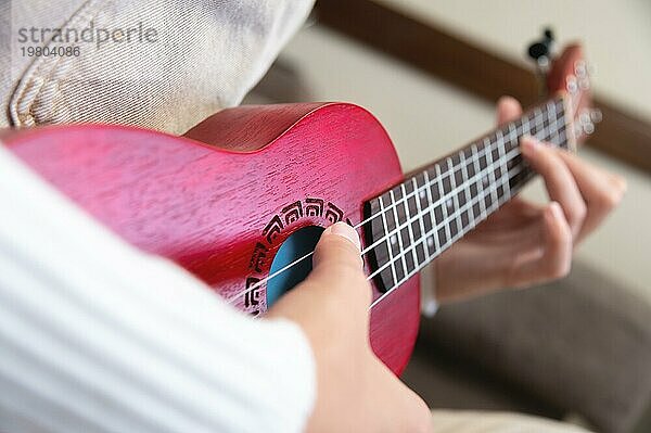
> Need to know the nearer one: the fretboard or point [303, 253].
It's point [303, 253].
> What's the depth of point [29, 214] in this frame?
That's 49.4 cm.
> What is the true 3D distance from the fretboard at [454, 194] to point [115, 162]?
roughly 26.5 cm
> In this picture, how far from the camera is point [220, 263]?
59.8 cm or so.
